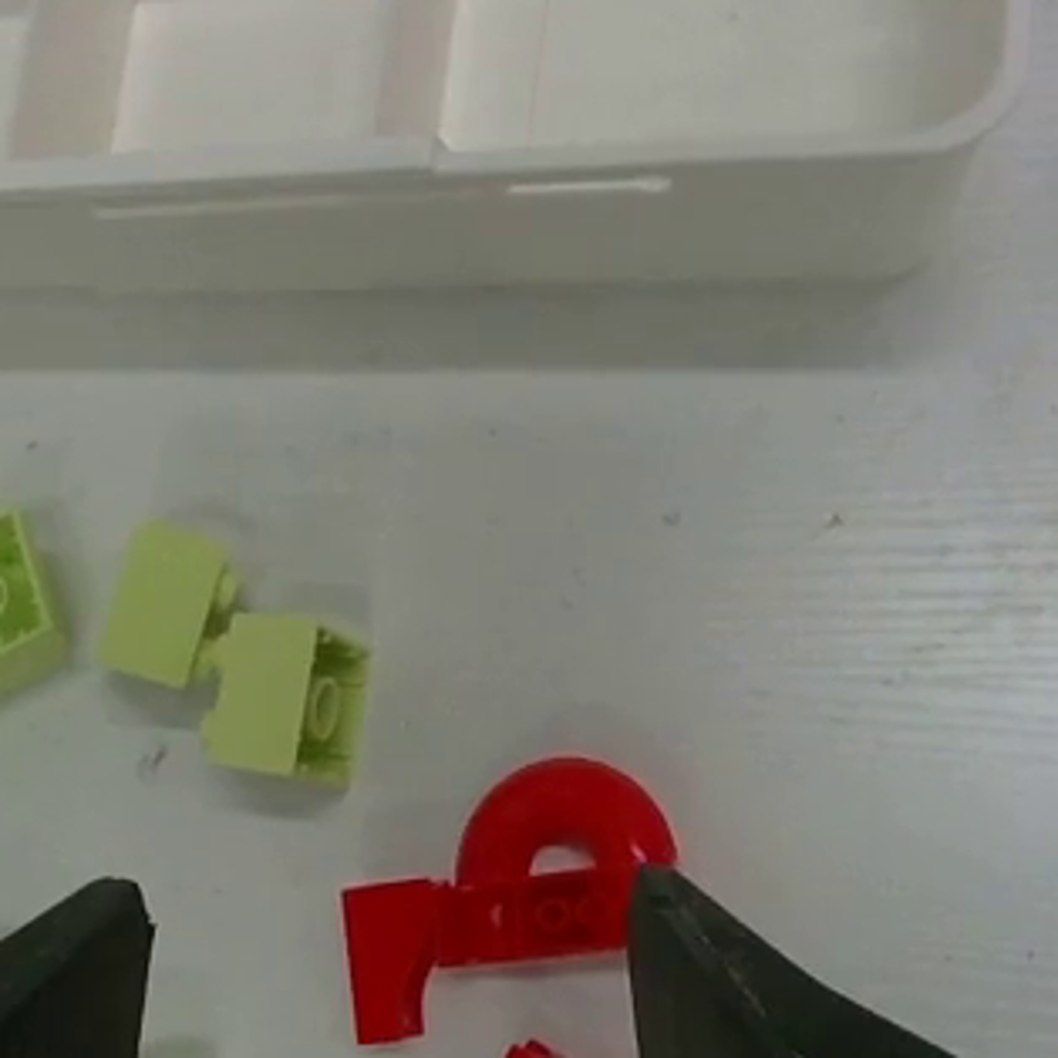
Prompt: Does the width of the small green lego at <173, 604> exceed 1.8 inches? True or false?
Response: False

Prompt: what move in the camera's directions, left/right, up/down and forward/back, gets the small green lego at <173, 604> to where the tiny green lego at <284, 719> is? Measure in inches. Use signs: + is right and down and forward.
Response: (+1.0, +0.9, -0.5)

